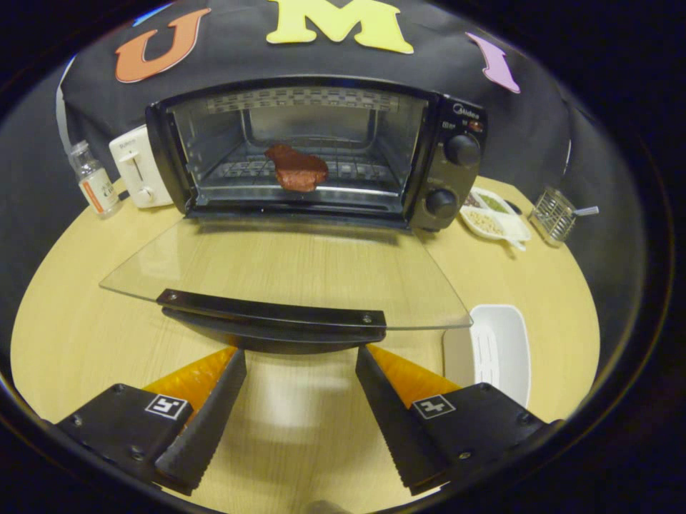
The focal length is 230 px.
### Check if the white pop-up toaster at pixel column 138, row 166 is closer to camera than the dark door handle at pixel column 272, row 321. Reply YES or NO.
NO.

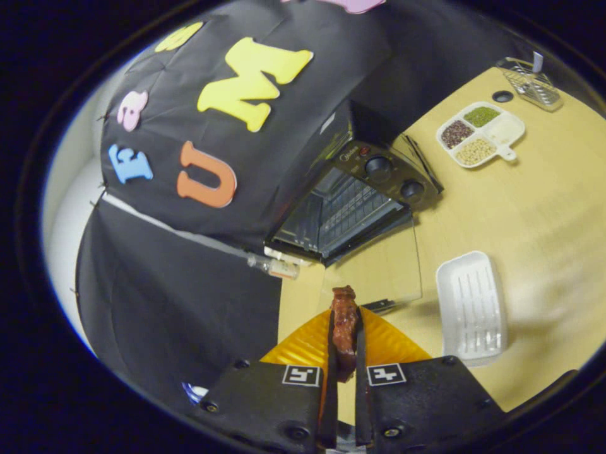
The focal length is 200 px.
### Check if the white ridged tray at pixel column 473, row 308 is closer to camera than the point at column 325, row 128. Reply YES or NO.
YES.

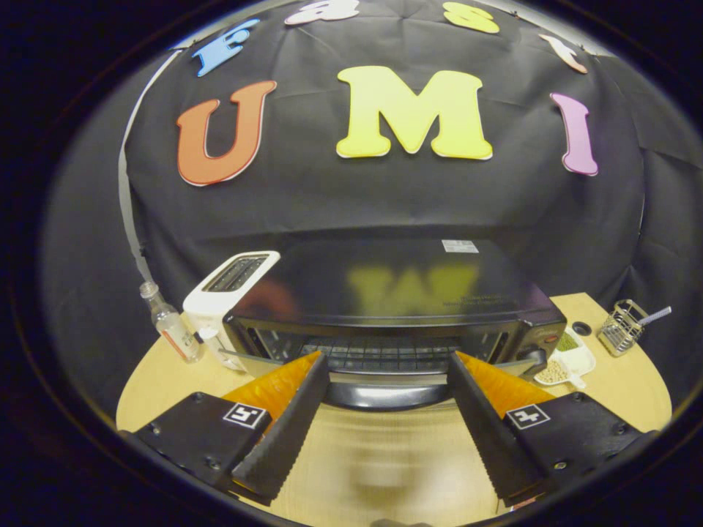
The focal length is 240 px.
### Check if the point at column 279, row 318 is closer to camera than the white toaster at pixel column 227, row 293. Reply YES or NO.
YES.

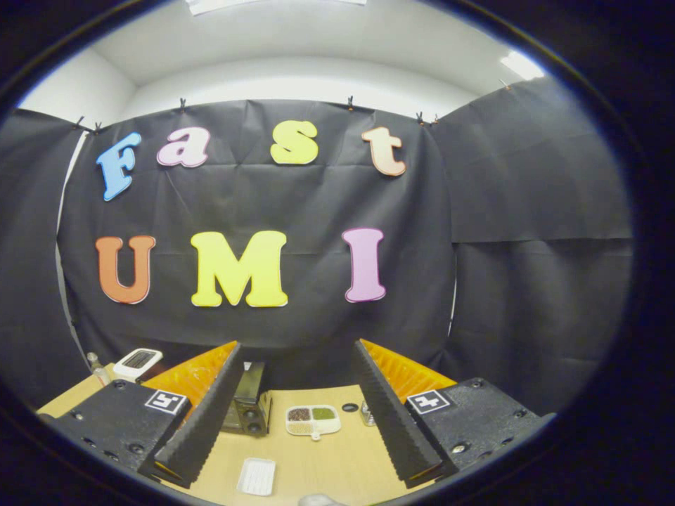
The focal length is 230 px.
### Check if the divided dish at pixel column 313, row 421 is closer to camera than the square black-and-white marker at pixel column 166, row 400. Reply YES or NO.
NO.

